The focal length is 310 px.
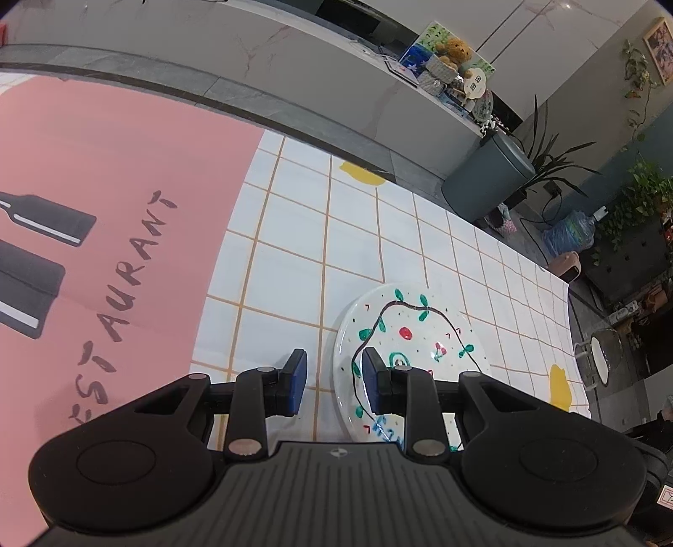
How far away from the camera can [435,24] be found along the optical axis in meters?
0.96

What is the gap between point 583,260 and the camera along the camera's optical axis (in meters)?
1.89

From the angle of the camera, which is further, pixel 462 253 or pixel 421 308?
pixel 462 253

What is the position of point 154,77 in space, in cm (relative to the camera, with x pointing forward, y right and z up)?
(81.0, -66.0, 73.6)

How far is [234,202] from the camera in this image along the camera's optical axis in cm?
20.2

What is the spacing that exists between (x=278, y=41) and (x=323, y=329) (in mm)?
1147

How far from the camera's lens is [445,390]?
0.09 metres

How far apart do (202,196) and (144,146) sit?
0.07 metres

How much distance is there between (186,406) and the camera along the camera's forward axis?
0.236 feet

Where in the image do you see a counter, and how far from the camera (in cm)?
(337, 55), 93.4 cm

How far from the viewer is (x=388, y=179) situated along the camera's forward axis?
1146mm

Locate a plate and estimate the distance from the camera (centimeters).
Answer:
(414, 337), 21.6 centimeters

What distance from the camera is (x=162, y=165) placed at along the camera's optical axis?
0.608ft

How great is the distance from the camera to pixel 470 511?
40 millimetres

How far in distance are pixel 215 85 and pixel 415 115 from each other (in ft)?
2.64

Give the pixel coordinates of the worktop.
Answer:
(295,236)

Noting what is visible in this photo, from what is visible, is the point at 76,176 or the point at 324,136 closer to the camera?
the point at 76,176

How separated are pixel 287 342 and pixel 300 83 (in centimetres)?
117.4

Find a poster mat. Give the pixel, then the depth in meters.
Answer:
(126, 189), 0.162 meters

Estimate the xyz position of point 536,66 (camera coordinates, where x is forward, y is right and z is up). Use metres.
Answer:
(1.035, 0.981, 1.058)

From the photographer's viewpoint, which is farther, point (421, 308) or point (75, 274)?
point (421, 308)
